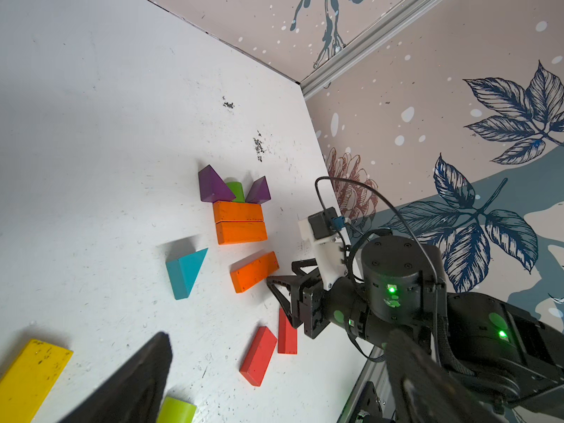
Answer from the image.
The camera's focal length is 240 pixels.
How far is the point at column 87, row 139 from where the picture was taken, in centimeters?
around 24.4 centimeters
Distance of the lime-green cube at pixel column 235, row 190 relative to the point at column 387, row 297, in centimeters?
around 25.0 centimeters
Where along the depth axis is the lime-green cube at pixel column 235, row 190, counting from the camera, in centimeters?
around 37.1 centimeters
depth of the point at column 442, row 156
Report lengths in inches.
around 22.4 inches
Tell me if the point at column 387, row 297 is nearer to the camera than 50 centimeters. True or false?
true
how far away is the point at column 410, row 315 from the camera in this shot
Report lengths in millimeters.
around 223 millimeters
